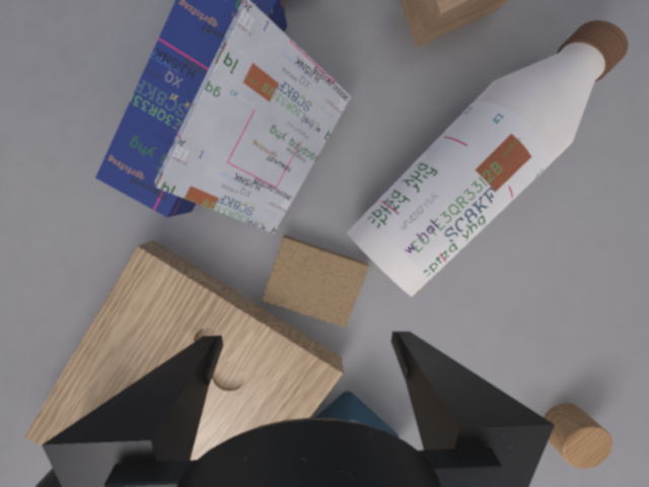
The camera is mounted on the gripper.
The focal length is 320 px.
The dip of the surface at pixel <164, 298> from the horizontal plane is 0°.
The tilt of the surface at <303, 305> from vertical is 90°.
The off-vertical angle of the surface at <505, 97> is 41°.
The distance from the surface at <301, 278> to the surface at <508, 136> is 15cm.
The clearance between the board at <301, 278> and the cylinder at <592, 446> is 18cm.
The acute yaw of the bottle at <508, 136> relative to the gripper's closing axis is 47°.
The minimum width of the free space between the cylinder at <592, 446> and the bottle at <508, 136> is 17cm.
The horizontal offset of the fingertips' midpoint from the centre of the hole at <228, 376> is 9cm.
